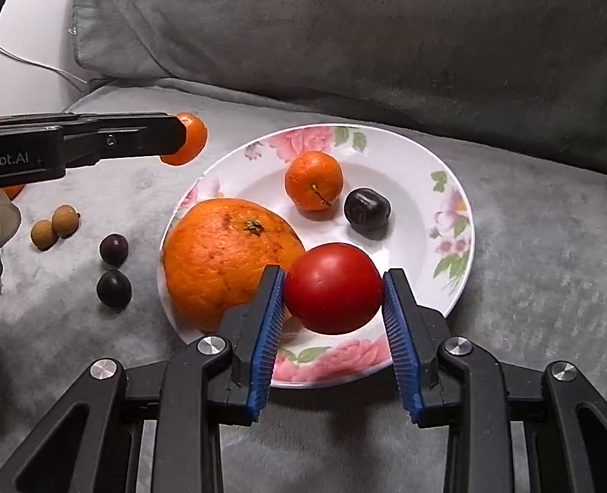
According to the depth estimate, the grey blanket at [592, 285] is 161 mm from the camera.
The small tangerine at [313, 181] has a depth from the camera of 214 mm.
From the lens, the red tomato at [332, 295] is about 108 mm away.
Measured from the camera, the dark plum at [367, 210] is 203 mm away.
